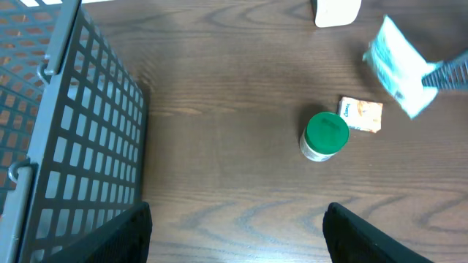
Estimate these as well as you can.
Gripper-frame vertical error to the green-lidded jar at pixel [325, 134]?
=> 9.4 cm down
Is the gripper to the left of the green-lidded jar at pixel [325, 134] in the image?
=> yes
